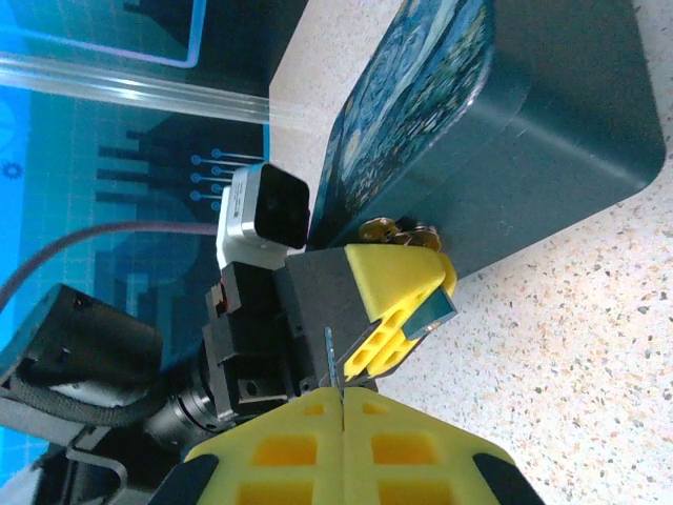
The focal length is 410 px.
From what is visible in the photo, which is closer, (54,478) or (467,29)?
(467,29)

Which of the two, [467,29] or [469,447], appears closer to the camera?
[469,447]

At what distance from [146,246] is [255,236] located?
62.5cm

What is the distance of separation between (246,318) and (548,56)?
0.15m

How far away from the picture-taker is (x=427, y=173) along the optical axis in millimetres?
144

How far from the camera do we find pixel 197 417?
217 millimetres

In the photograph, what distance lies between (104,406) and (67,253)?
24.43 inches

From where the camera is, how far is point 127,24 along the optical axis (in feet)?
2.11

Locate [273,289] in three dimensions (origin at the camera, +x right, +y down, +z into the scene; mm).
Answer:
(-31, 16, 198)

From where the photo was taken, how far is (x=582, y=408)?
0.20 m

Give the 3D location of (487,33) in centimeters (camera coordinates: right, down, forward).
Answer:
(4.3, -6.4, 11.7)

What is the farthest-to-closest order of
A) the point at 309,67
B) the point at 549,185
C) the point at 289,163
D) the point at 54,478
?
the point at 289,163, the point at 309,67, the point at 54,478, the point at 549,185

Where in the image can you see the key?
[330, 356]

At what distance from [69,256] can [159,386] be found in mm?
612

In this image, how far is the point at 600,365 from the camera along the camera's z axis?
7.41 inches

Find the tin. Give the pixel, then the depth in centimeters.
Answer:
(547,116), 12.2 centimeters

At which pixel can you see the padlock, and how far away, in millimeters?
(391, 230), 175 millimeters

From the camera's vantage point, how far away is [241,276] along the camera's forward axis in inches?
7.37

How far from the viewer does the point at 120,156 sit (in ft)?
2.50

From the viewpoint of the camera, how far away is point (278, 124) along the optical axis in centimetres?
74.1
